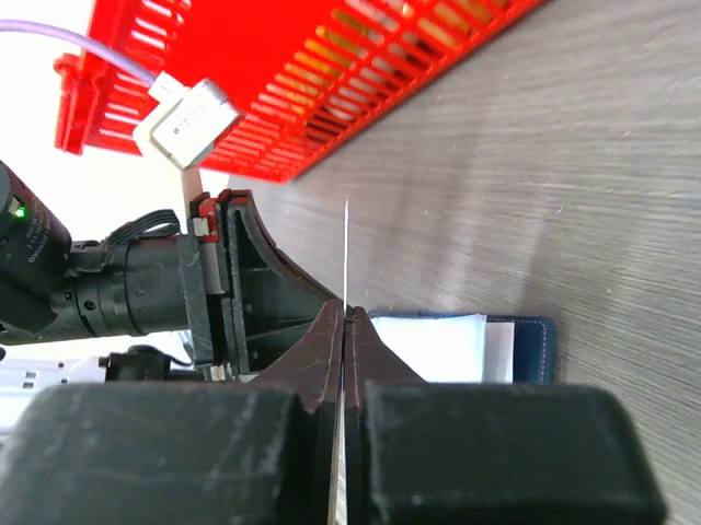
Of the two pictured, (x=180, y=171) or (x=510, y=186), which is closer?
(x=180, y=171)

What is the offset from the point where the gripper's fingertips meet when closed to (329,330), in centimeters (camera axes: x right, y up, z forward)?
(-0.3, 0.0, -3.6)

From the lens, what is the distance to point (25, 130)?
0.638 m

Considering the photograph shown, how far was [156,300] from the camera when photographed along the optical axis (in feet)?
0.740

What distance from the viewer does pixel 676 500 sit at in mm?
169

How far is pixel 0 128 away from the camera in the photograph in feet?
2.045

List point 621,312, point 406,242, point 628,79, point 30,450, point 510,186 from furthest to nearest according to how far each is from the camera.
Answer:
point 406,242 → point 510,186 → point 628,79 → point 621,312 → point 30,450

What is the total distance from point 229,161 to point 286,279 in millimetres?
262

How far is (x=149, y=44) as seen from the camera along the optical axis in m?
0.288

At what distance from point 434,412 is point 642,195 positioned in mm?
219

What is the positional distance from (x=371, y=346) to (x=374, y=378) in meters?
0.020

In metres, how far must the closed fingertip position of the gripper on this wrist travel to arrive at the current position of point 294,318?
0.107

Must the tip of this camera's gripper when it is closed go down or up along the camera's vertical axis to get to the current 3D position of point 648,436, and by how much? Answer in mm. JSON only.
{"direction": "down", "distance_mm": 56}

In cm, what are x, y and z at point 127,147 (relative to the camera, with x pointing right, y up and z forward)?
(-21.8, 11.2, 41.3)

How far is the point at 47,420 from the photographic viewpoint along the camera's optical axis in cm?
3.3

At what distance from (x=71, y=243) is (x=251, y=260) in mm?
92

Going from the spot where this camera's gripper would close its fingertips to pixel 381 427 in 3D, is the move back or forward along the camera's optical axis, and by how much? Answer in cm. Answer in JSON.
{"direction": "back", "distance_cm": 11.6}

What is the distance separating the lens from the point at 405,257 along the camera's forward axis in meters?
0.328

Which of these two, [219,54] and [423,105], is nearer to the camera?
[219,54]

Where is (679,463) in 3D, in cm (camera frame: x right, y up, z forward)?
(13.1, -8.1, 17.0)

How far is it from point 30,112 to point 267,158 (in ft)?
1.470

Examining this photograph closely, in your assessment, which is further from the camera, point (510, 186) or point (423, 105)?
point (423, 105)

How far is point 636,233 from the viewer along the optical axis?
0.200 meters

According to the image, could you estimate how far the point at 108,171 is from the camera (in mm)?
700

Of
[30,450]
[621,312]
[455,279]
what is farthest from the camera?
[455,279]

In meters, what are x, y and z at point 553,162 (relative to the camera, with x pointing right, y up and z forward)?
(0.115, 0.057, 0.244)
